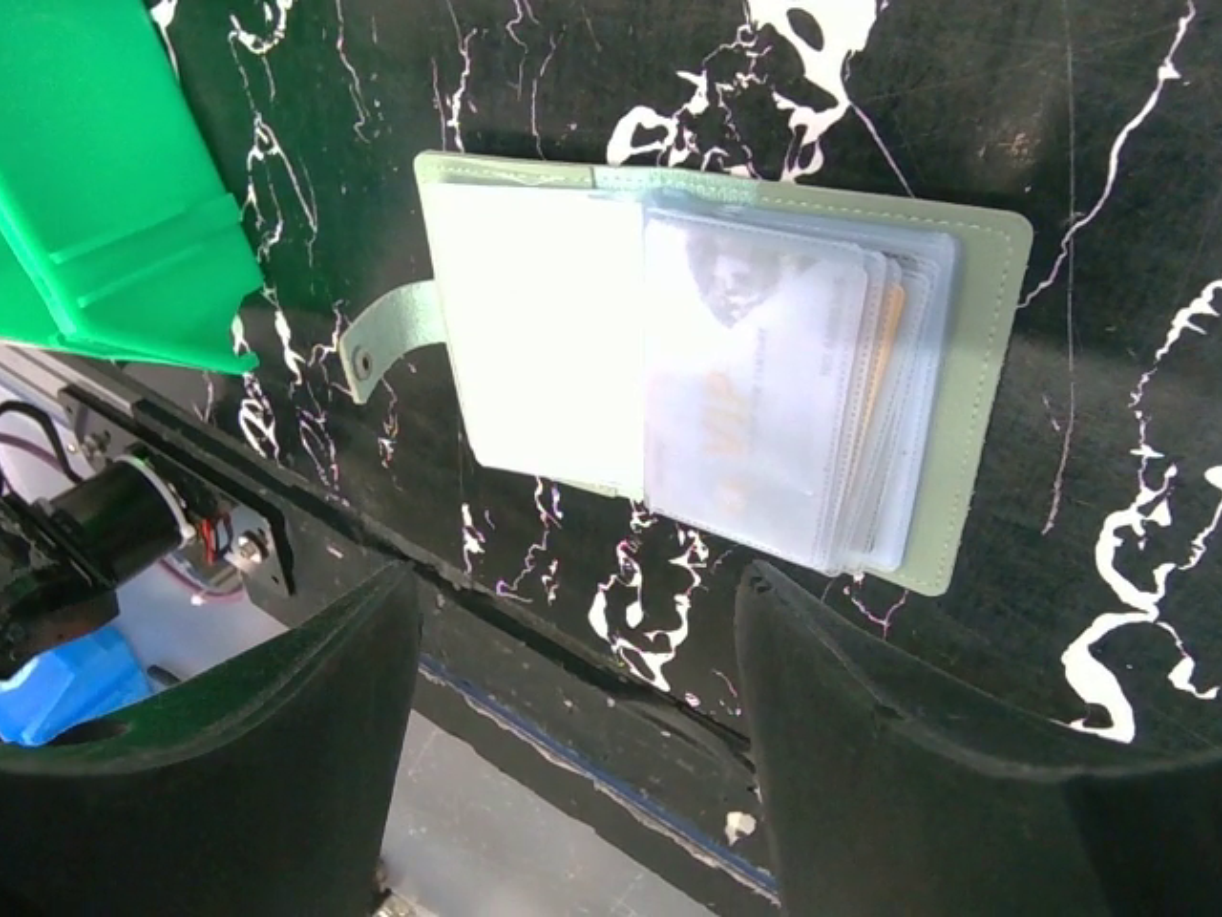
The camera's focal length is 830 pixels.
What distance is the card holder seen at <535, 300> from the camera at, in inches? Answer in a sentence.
Looking through the camera, the card holder seen at <535, 300> is about 9.1 in away.

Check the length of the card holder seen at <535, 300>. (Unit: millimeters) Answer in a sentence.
The true length of the card holder seen at <535, 300>, not its pixel size, is 153 mm.

